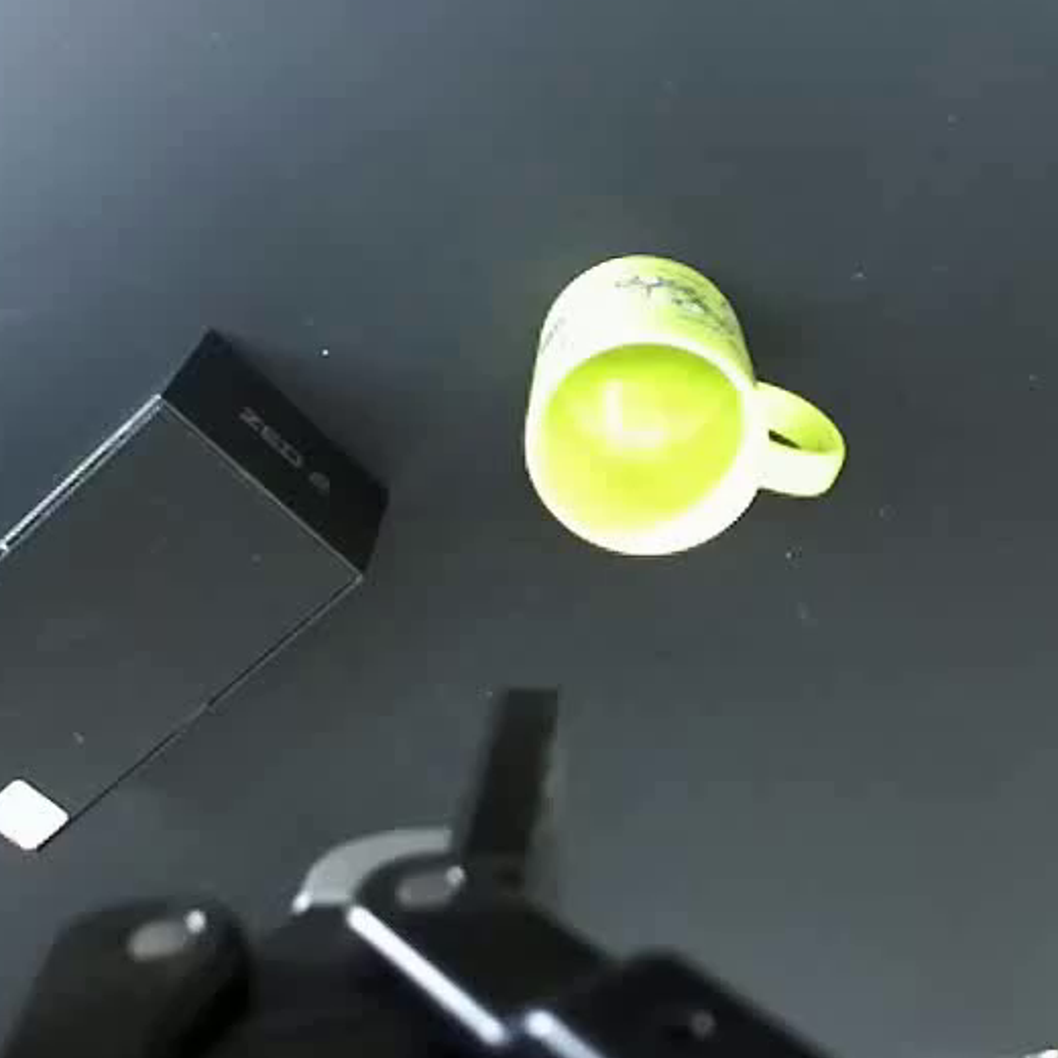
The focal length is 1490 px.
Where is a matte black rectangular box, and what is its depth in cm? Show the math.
Pixel: (186, 552)
Edges: (25, 515), (210, 704)
Apparent size = √((210 - 25)² + (704 - 515)²) = 264 px
True size ≈ 9.9 cm
Depth = focal length × true size / apparent size = 1490 × 9.9 / 264 = 55.9 cm
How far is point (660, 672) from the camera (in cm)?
68.7
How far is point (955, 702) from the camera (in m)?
0.704
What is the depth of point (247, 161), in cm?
56.8
